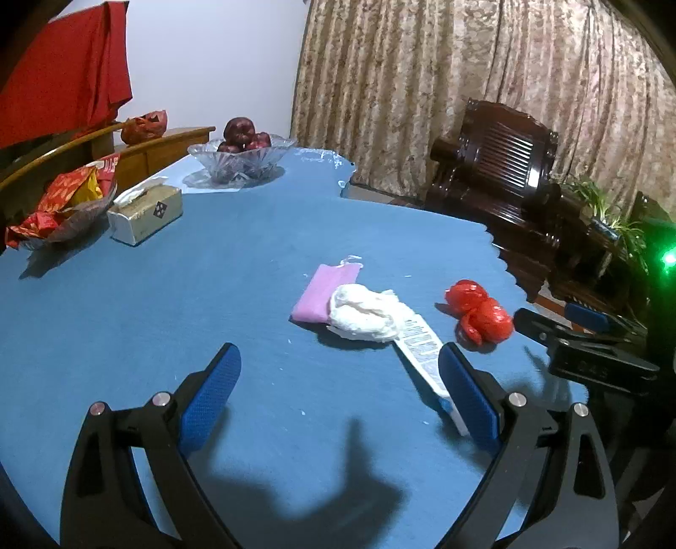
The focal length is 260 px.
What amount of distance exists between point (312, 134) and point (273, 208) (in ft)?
7.02

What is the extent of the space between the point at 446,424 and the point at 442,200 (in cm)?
121.9

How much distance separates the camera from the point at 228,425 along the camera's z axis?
152mm

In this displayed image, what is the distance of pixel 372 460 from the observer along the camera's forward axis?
14.4cm

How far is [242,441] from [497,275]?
0.39 meters

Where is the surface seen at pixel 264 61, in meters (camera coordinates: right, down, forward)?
(-0.615, -1.760, 1.509)

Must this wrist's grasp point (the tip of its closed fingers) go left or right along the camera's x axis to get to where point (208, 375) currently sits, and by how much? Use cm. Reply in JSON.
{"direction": "left", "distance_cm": 4.9}

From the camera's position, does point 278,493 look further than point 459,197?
No

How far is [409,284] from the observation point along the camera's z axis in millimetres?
305

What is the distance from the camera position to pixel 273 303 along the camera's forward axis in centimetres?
25.5

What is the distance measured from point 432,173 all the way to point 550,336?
6.891 ft

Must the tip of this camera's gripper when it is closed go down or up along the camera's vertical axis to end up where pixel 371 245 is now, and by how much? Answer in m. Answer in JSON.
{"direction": "up", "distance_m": 0.079}

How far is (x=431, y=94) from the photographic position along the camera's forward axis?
1572 millimetres

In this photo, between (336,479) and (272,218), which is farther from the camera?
(272,218)

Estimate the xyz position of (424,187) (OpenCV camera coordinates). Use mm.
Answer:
(707, -752, 2013)

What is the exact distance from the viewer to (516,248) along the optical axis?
1.09m

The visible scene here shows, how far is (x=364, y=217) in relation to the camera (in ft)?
1.38

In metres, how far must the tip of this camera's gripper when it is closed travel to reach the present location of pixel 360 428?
0.08

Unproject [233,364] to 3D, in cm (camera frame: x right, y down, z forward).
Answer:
(-4.8, 3.9, 10.5)

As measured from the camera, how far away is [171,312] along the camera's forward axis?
0.740 feet

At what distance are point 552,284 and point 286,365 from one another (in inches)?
69.22

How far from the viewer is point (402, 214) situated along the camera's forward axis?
1.438 feet

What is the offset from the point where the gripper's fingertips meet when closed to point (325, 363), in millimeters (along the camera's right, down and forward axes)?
(-12, 36, 77)

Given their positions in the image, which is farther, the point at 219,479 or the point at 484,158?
the point at 484,158

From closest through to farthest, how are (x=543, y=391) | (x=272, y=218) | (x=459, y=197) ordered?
(x=543, y=391) < (x=272, y=218) < (x=459, y=197)

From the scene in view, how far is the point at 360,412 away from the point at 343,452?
0.113 ft

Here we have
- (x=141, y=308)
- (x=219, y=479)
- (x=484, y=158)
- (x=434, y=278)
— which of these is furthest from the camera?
(x=484, y=158)
